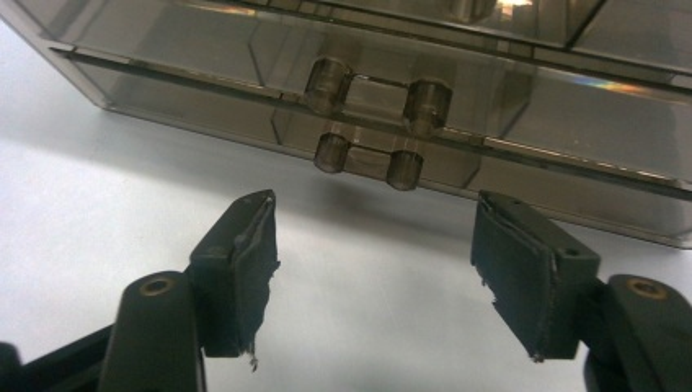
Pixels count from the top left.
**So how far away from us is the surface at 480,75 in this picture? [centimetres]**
8.1 cm.

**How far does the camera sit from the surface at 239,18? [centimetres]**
8.5 cm.

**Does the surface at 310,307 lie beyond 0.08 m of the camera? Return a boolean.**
True

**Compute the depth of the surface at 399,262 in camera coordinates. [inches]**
5.0 in.

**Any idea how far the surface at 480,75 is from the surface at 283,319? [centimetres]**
9.6 cm.

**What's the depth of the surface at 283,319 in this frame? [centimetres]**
12.1 cm.

